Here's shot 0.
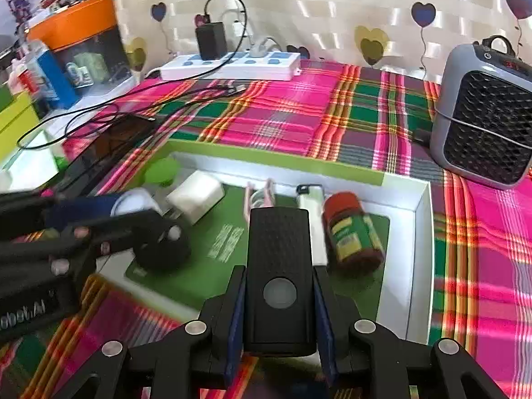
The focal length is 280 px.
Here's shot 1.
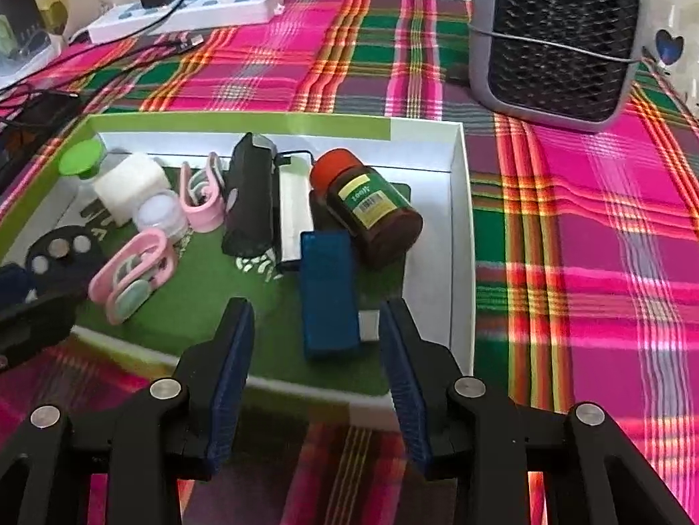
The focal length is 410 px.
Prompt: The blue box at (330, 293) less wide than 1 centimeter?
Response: no

